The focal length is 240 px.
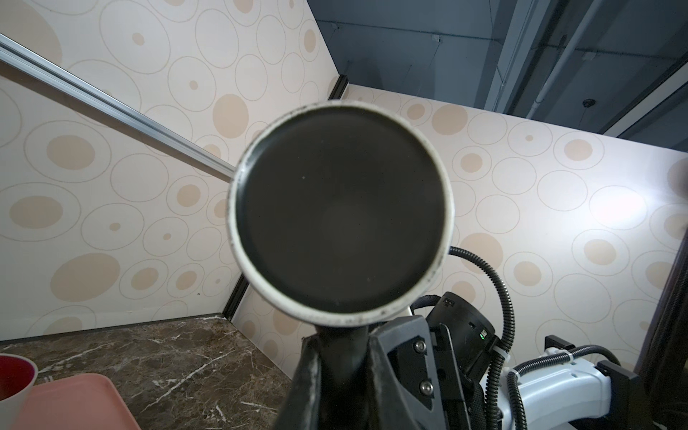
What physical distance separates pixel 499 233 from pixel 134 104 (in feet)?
2.906

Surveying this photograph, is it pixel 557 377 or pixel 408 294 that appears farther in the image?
pixel 557 377

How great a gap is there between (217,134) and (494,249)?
0.785 metres

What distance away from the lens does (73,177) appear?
43.6 cm

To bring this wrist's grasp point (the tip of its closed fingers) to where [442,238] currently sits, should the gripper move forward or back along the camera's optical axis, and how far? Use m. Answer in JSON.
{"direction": "back", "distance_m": 0.022}

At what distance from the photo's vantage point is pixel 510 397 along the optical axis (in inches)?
10.01

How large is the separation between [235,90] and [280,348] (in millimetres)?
739

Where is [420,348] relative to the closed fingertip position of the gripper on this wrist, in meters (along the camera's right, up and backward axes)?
(0.047, -0.025, -0.049)

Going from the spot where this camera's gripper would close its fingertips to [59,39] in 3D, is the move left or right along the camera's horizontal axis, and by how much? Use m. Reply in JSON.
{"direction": "left", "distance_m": 0.426}

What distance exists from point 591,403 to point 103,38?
0.848m

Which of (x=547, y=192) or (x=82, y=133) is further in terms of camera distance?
(x=547, y=192)

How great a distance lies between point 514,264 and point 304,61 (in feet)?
2.686

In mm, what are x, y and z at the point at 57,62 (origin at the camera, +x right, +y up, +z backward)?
(-437, 220, -369)

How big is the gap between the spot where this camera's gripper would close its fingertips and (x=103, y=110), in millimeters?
552

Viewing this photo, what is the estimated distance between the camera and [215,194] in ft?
2.241

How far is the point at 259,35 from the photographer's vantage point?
24.20 inches

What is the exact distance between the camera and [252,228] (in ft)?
0.250

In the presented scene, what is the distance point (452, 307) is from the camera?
244 mm

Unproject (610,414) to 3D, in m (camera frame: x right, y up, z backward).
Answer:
(0.324, -0.225, -0.288)

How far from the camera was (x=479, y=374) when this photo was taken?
221 millimetres

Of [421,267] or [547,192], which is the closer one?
[421,267]

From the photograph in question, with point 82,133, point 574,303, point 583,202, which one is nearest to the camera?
point 82,133

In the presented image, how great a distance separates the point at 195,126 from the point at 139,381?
50.9 cm

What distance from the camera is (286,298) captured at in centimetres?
6.9

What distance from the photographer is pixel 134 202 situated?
528 mm

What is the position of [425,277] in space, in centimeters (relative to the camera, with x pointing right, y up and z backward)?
(2.4, -1.7, -6.9)

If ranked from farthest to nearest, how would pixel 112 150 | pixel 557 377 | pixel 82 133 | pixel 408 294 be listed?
pixel 112 150 → pixel 82 133 → pixel 557 377 → pixel 408 294
